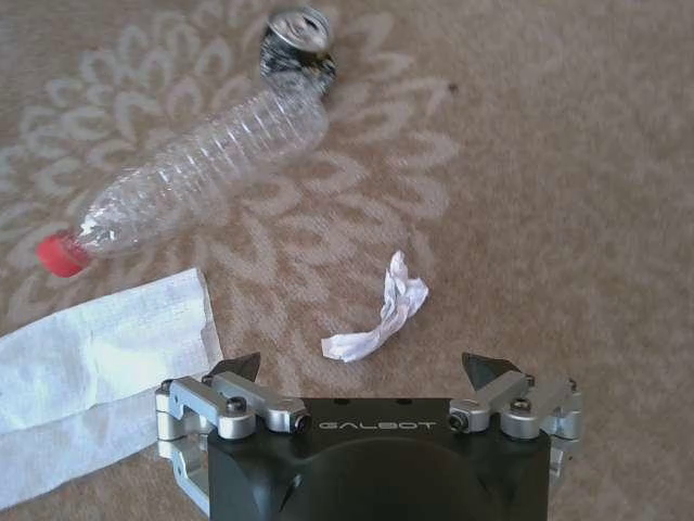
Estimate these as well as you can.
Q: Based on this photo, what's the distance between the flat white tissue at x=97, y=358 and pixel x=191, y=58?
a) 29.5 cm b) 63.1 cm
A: a) 29.5 cm
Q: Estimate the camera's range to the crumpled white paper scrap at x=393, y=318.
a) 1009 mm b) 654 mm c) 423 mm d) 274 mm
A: d) 274 mm
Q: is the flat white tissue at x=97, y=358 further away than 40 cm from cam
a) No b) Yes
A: a) No
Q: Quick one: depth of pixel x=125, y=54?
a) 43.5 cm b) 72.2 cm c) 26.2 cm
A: a) 43.5 cm
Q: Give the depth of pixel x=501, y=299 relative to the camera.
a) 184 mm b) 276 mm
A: b) 276 mm
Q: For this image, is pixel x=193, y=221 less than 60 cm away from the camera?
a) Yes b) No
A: a) Yes
